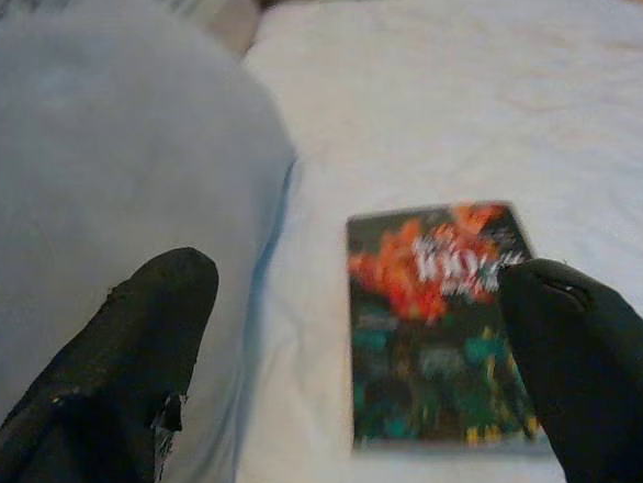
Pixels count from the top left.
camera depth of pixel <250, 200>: 31.4cm.
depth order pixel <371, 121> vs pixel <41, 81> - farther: Pixel <371, 121>.
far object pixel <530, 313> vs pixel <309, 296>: Pixel <309, 296>.
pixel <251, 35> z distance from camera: 87.3cm.
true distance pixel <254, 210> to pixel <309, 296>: 8.5cm.
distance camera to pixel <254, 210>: 31.6cm.
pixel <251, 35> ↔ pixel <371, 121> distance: 44.4cm.
